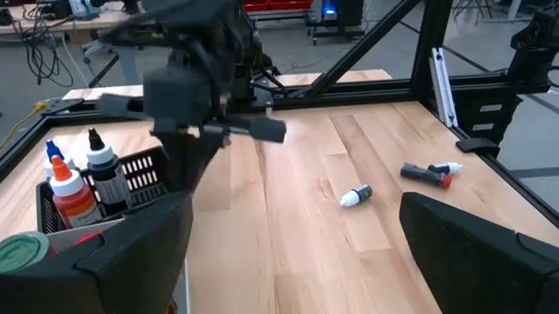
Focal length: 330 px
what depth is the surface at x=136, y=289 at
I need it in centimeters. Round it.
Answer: 7 cm
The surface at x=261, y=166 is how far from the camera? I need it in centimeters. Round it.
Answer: 50 cm
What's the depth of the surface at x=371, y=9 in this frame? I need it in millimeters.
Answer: 4186 mm
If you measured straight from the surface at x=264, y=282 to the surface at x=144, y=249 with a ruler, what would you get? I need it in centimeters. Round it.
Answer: 28 cm
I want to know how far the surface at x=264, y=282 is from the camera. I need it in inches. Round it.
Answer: 13 in
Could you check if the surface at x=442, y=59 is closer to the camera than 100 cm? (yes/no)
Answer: yes
